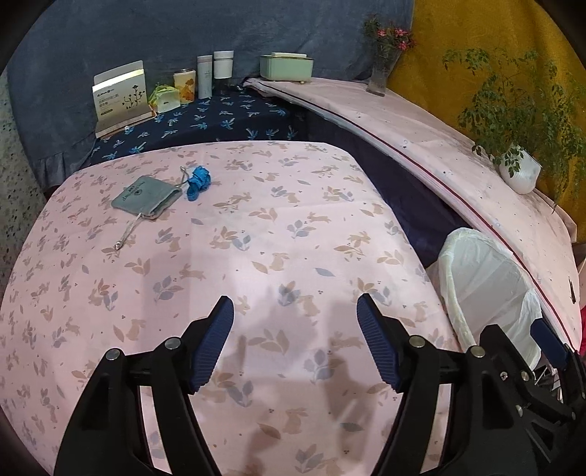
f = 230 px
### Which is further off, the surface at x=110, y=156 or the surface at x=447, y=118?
The surface at x=447, y=118.

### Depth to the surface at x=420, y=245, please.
61.9 cm.

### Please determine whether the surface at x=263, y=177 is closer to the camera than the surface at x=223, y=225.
No.

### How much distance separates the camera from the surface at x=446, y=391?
14.3 cm.

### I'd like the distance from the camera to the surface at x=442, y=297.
21.7 cm.

